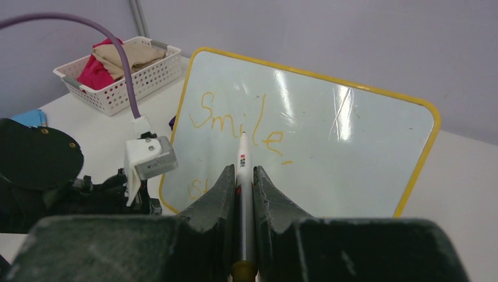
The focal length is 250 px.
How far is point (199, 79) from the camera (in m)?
0.404
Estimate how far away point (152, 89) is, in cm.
74.4
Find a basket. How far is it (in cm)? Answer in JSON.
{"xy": [108, 99], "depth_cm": 63.7}
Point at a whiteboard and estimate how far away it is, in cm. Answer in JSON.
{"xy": [341, 133], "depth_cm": 30.7}
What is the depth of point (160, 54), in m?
0.772
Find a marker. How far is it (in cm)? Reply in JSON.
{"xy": [244, 267], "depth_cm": 8.2}
